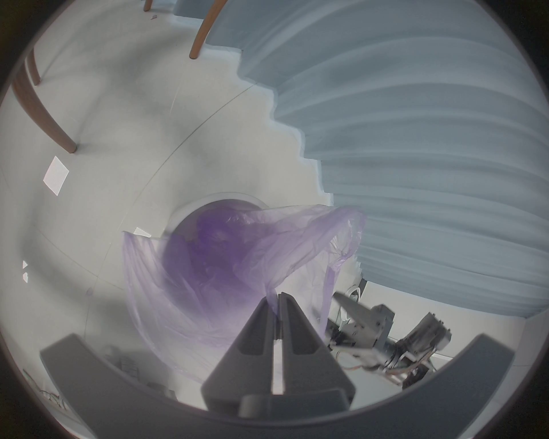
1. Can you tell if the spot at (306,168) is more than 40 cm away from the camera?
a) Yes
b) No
a
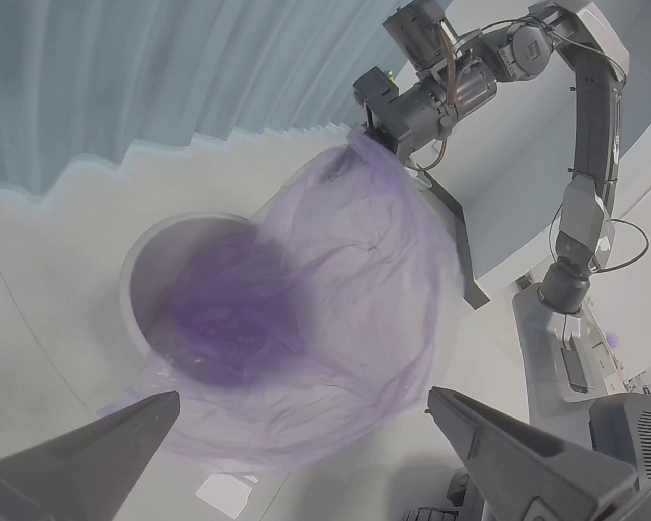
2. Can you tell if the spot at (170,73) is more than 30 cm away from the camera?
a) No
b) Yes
b
